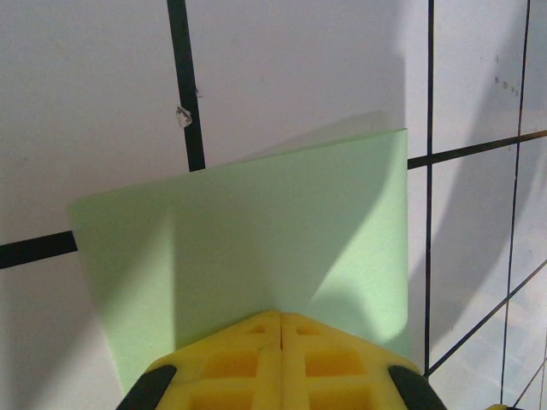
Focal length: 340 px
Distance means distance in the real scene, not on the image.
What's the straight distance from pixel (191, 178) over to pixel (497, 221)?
7.3 inches
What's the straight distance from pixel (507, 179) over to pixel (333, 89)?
5.8 inches
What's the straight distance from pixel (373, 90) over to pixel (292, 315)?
2.9 inches
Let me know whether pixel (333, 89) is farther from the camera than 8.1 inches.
Nope
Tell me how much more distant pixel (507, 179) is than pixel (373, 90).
3.2 inches
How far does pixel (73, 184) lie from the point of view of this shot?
2.4 inches
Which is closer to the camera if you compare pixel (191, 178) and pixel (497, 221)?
Pixel (191, 178)
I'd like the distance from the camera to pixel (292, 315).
3.5 inches
